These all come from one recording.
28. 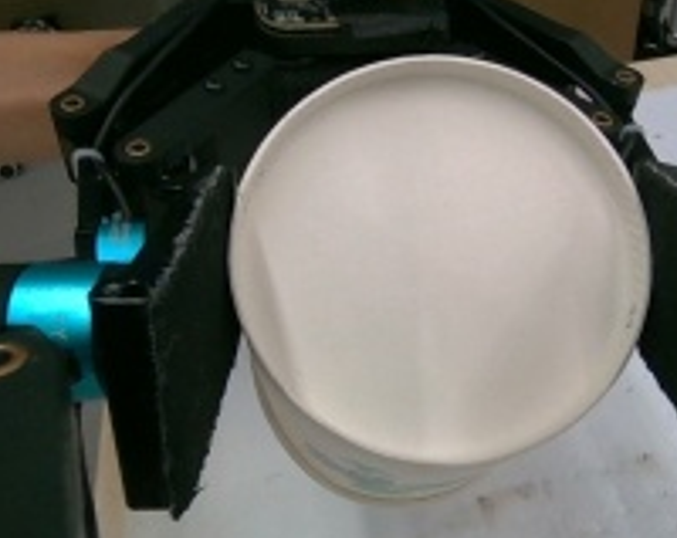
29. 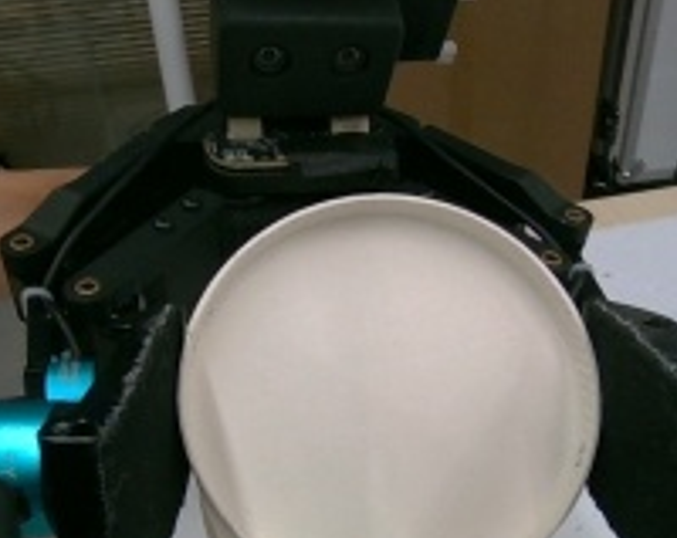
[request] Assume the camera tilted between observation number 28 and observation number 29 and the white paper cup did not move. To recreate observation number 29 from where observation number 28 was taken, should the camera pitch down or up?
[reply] Up.
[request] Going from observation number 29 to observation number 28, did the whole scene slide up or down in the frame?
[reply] Up.
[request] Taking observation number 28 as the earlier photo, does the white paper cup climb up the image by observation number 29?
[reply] No.
